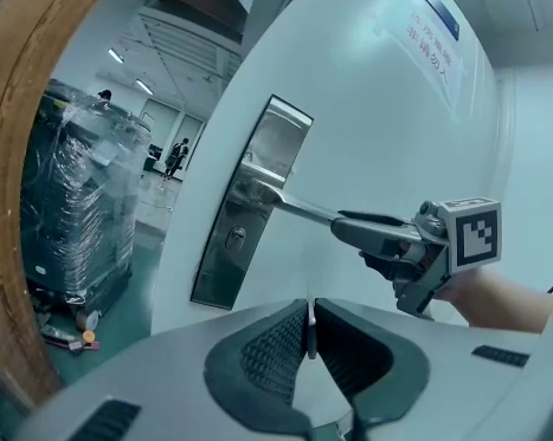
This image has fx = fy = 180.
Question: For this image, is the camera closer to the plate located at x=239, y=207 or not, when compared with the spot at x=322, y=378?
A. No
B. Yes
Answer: B

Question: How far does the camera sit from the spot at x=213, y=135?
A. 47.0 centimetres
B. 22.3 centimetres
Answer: B

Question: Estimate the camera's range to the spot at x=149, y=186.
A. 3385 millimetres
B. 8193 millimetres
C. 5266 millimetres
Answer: A

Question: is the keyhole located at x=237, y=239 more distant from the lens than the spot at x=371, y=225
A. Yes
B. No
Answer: A

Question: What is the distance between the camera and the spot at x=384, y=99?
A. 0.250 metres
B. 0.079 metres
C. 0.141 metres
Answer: A

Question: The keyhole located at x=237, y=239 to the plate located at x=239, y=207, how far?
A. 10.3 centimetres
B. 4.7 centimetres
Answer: B

